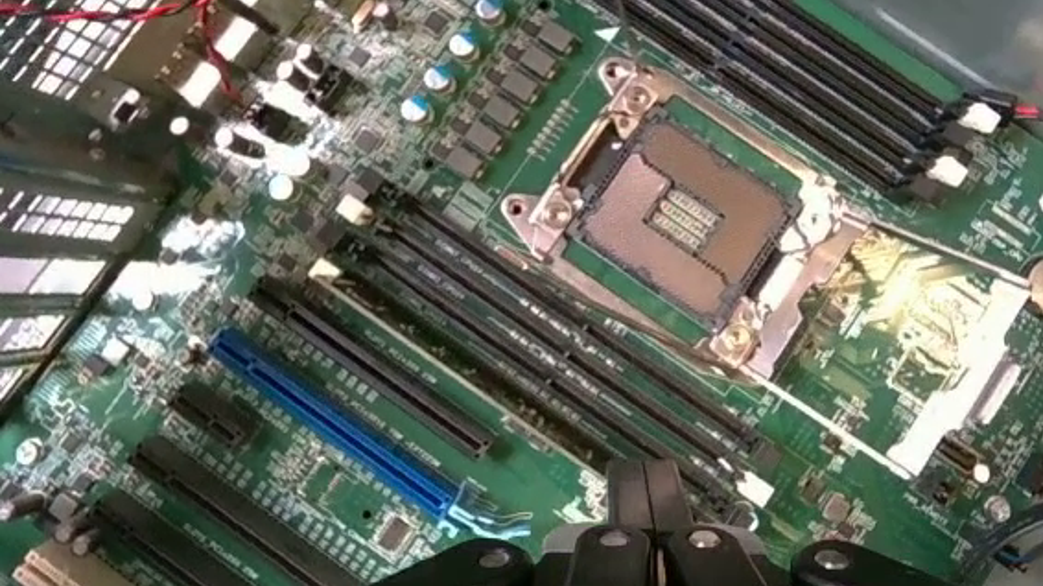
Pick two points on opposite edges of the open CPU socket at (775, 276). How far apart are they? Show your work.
Real size ≈ 14.0 cm
Edge pixels: (570, 155), (997, 407)
Apparent size = √((997 - 570)² + (407 - 155)²) = 496 px
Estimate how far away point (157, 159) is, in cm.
24.0
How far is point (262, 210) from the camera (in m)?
0.239
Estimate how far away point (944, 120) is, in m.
0.234
